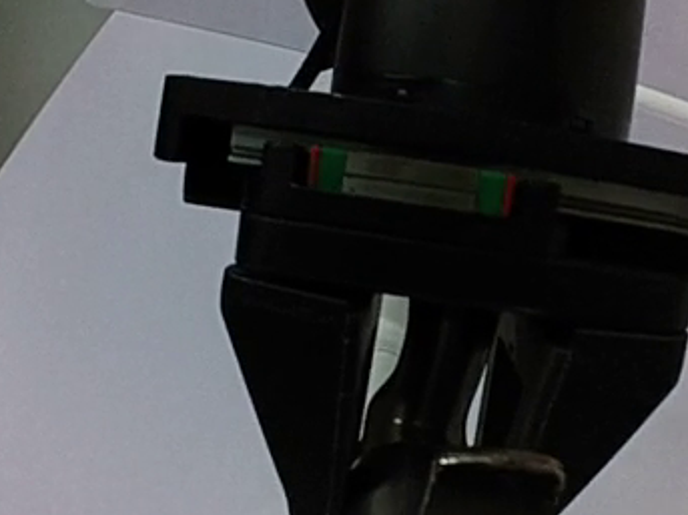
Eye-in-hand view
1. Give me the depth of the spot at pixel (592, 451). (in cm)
I'd estimate 10.5 centimeters.
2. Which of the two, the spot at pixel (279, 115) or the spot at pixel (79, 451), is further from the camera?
The spot at pixel (79, 451), I'd say.
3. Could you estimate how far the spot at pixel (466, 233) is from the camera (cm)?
Looks like 9.5 centimeters.
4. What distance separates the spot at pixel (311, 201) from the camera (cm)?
Roughly 9.7 centimeters from the viewpoint.
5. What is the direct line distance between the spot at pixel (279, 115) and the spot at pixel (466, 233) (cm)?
That's roughly 3.1 centimeters.
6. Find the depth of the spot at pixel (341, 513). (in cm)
The camera is 11.8 centimeters from the spot at pixel (341, 513).
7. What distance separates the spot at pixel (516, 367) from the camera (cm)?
Around 11.4 centimeters.
